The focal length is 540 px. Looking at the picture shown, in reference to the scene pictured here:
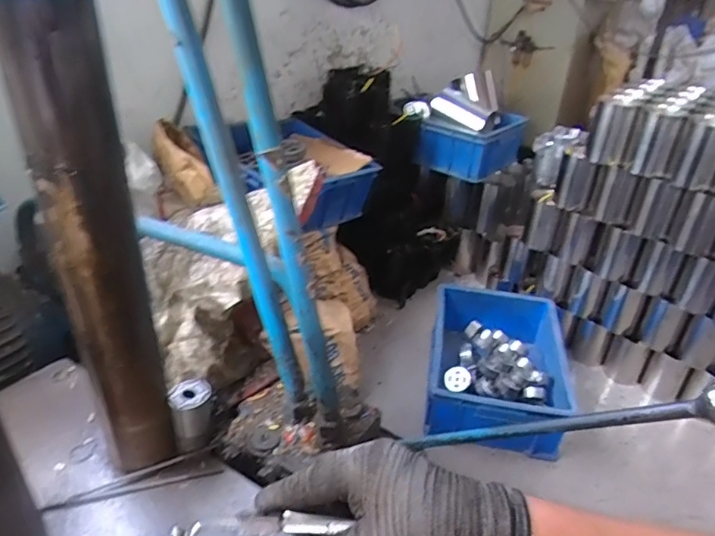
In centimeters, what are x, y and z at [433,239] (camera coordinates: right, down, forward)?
(23.6, -8.7, 165.4)

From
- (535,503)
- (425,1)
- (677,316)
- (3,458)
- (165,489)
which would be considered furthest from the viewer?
(425,1)

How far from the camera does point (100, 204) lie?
1.312 feet

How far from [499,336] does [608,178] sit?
440mm

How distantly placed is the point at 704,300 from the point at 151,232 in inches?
45.78

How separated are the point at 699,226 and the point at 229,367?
0.98 meters

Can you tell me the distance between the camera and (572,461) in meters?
1.10

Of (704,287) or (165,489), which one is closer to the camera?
(165,489)

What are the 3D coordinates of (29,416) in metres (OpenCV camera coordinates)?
(-0.350, 0.159, 0.593)

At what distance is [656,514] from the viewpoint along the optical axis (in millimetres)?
1056

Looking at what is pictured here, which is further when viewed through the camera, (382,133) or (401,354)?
(382,133)

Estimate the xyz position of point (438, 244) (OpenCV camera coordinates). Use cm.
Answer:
(24.5, -6.9, 160.8)

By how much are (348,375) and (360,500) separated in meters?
0.85

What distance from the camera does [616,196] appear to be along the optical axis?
121.6 centimetres

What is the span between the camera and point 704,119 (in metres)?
1.08

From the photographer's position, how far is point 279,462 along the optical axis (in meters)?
0.66

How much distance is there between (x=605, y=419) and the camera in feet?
1.31

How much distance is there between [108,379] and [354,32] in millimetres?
1456

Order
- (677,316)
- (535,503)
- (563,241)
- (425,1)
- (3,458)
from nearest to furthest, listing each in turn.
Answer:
1. (535,503)
2. (3,458)
3. (677,316)
4. (563,241)
5. (425,1)

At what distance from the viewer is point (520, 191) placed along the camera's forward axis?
1.75 m

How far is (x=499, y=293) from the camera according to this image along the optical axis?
140.5 centimetres

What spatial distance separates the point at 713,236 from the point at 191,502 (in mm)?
1100
